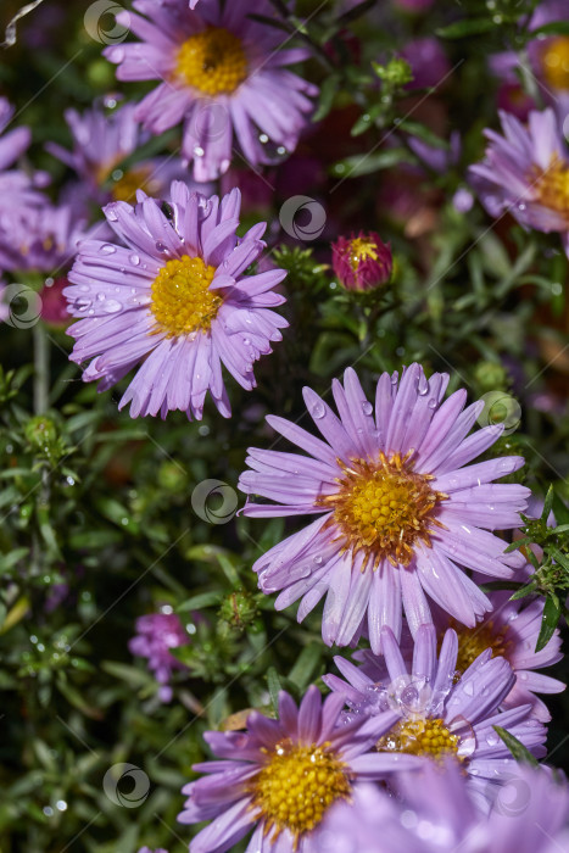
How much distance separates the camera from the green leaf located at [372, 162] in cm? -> 22.2 centimetres.
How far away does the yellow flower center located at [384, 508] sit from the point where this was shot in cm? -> 17.4 centimetres.
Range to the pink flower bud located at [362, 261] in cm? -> 18.3 centimetres.
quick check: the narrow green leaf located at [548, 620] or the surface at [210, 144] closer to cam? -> The narrow green leaf located at [548, 620].
